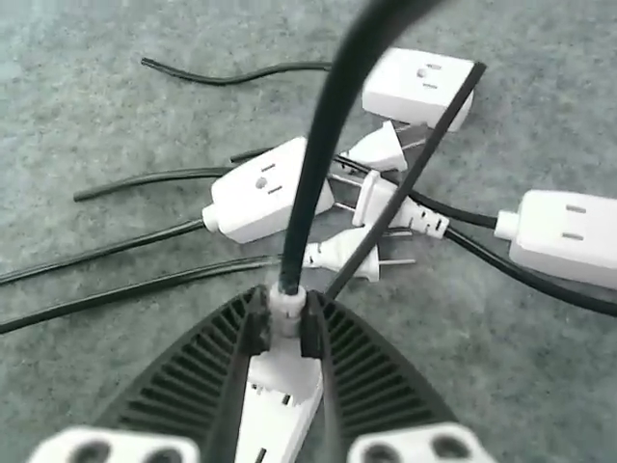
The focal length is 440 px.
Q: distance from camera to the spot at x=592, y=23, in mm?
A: Around 215 millimeters.
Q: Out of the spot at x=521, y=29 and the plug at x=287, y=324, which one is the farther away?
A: The spot at x=521, y=29.
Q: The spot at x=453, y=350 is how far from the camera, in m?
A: Around 0.165 meters.
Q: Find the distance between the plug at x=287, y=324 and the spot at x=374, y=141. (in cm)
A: Around 10.2 centimeters.
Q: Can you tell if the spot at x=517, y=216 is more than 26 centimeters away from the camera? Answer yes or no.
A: No.
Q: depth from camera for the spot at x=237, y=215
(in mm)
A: Around 181 millimeters.
